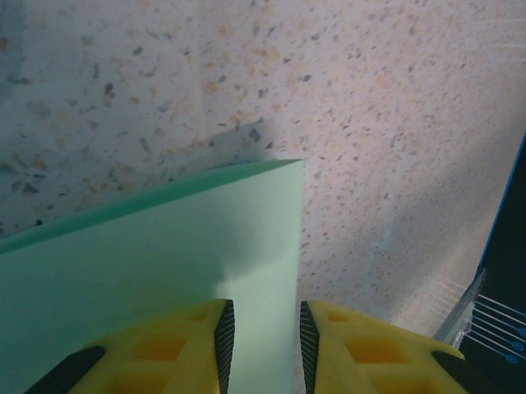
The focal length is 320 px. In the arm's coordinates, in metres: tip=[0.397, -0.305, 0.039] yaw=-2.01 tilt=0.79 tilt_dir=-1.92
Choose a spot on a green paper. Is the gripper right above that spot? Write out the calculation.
Green paper: at (214, 234)
Going straight down, the gripper lands at: (222, 280)
Error right in the picture ~ -0.001 m
Error up in the picture ~ 0.019 m
Picture right, in the arm's axes = (cos(yaw), sin(yaw)) = (cos(-2.01), sin(-2.01)) = (-0.425, -0.905)
Picture up, in the arm's axes = (-sin(yaw), cos(yaw)) = (0.905, -0.425)
Move = error right * picture right + error up * picture up = -0.001 * (-0.425, -0.905) + 0.019 * (0.905, -0.425) = (0.018, -0.007) m
Target = tip + move = (0.397, -0.305) + (0.018, -0.007) = (0.415, -0.312) m
Distance to move = sqrt(0.018**2 + (-0.007)**2) = 0.019 m
Lined up (within 0.02 m)? 0.019 < 0.02, so yes
